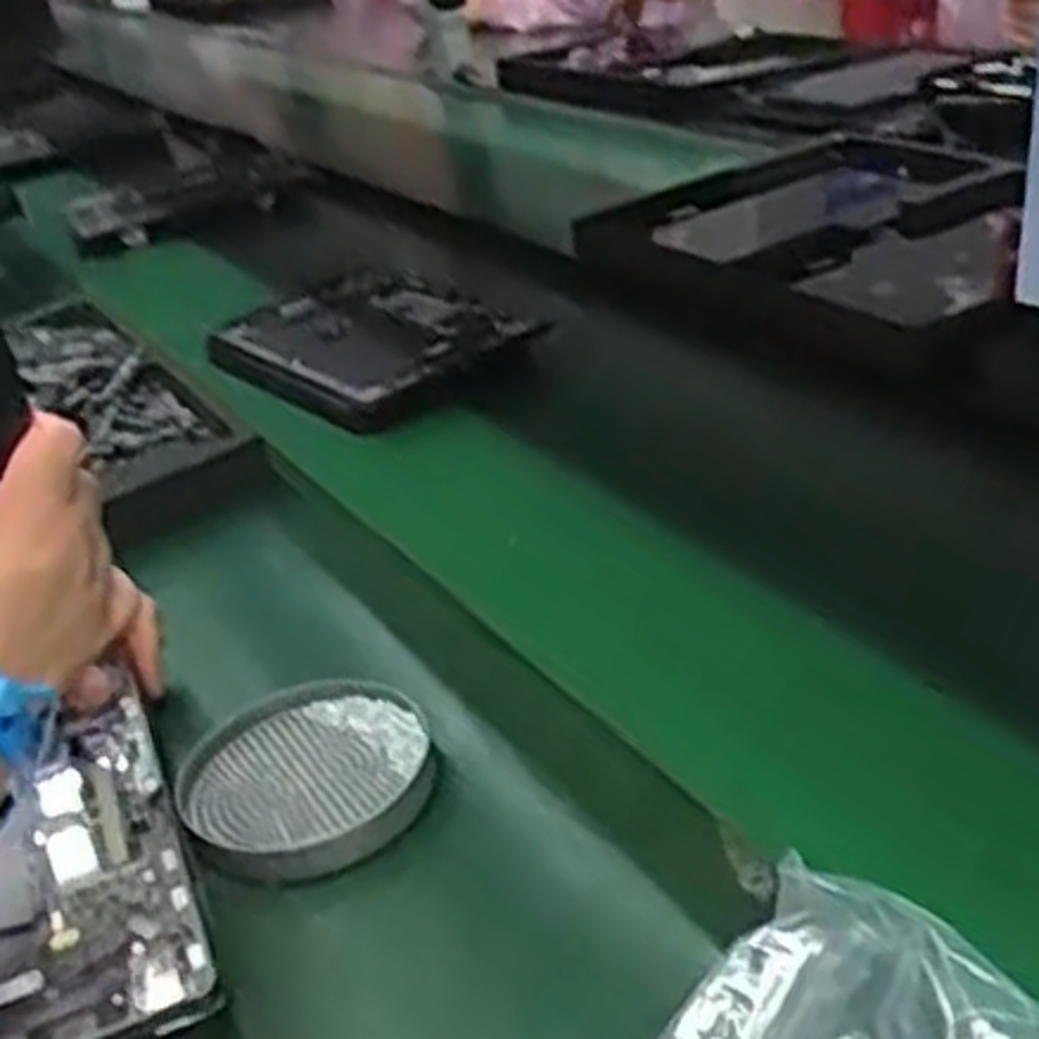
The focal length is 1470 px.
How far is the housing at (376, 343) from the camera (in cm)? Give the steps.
Edges: (208, 354), (546, 325)
Actual size ≈ 26.2 cm
Apparent size = √((546 − 208)² + (354 − 325)²) = 339 px
Distance = focal length × actual size / apparent size = 1470 × 26.2 / 339 = 113.6 cm
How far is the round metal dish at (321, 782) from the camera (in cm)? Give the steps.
Edges: (175, 783), (434, 783)
Actual size ≈ 11.7 cm
Apparent size = 434 − 175 = 259 px
Distance = focal length × actual size / apparent size = 1470 × 11.7 / 259 = 66.4 cm
